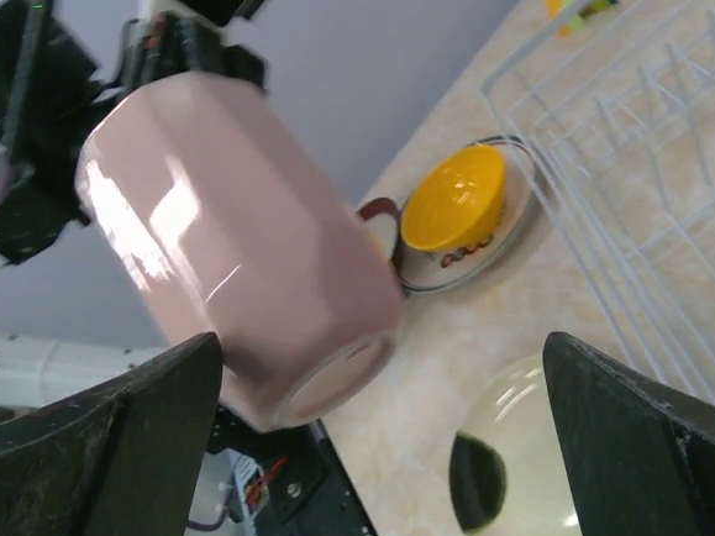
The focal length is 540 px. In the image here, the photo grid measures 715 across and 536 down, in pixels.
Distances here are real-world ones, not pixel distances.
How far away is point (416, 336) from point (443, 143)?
29.7 cm

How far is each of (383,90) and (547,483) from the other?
638 mm

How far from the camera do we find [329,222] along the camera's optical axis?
161 mm

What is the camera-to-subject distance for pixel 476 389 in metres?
0.441

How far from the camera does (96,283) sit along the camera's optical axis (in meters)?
0.778

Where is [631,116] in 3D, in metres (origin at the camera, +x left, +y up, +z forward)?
(-0.255, 0.141, 0.476)

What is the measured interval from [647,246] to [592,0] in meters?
0.367

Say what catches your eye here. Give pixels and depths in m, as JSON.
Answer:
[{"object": "orange bowl", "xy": [455, 198], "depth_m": 0.542}]

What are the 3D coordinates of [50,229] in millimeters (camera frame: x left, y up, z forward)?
(197, 25, 358)

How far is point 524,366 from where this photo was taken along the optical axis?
39.6 centimetres

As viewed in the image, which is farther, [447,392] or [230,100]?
[447,392]

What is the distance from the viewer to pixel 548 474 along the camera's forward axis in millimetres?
346

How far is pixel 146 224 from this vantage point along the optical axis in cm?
16.8

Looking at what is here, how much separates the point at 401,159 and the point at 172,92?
0.616 m

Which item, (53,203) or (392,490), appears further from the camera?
(392,490)

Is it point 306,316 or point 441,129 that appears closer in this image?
point 306,316

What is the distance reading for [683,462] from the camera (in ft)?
0.248

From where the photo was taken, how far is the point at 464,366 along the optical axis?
0.464m
